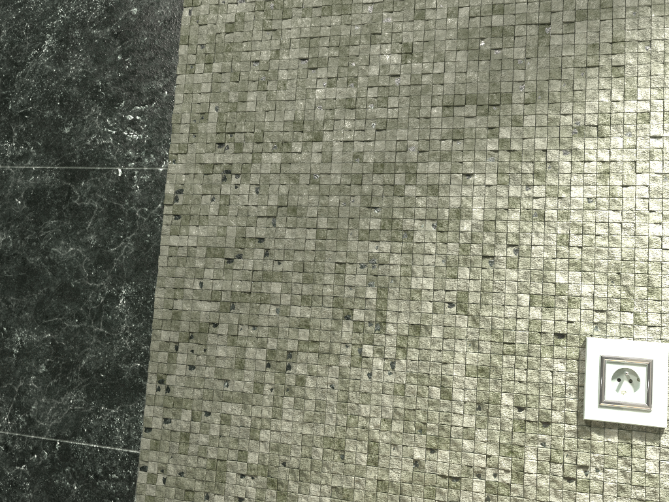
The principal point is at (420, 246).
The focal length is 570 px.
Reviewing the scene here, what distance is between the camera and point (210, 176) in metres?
1.11

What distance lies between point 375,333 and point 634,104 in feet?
1.92

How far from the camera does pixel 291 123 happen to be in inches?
42.7

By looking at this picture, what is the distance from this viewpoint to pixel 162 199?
3.72 ft

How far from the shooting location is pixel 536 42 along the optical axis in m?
0.99

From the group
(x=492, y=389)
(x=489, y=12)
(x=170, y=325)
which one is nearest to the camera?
(x=492, y=389)

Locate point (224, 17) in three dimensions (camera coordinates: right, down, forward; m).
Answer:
(-0.39, -0.46, 1.14)

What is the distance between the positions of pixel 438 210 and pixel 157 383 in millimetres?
633

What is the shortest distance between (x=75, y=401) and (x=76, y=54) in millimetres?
724

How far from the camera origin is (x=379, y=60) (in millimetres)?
1058

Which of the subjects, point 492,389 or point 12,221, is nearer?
point 492,389

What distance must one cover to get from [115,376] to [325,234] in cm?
51

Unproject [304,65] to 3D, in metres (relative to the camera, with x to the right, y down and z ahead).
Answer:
(-0.22, -0.35, 1.09)

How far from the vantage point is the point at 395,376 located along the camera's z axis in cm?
99

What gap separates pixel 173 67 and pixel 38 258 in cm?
49

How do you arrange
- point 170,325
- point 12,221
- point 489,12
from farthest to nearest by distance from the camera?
point 12,221 > point 170,325 > point 489,12

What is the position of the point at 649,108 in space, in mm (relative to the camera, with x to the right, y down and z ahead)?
(375, -227, 935)

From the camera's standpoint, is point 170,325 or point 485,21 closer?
point 485,21

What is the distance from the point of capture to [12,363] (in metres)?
1.17

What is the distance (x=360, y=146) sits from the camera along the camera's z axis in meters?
1.05

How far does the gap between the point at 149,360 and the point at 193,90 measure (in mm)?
538

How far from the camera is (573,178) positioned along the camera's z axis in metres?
0.95

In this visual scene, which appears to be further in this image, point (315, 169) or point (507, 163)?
point (315, 169)
